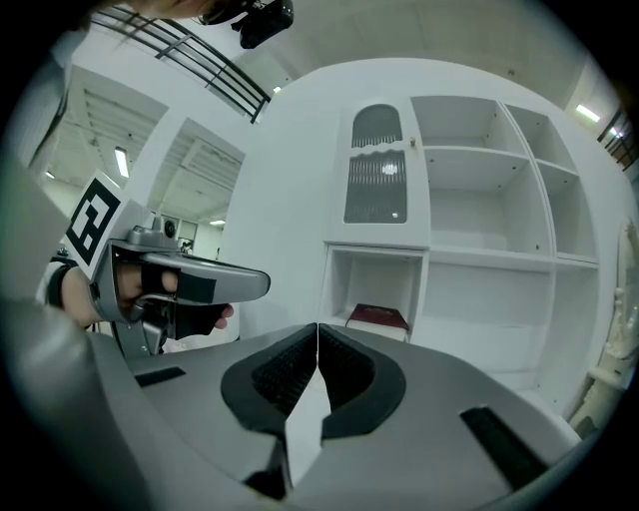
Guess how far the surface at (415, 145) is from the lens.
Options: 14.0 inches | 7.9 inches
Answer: 14.0 inches
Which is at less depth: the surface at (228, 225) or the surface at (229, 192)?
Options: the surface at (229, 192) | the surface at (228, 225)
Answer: the surface at (228, 225)
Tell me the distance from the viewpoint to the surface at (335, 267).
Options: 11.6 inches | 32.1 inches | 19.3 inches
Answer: 19.3 inches
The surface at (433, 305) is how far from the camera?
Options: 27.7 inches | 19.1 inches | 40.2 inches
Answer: 19.1 inches
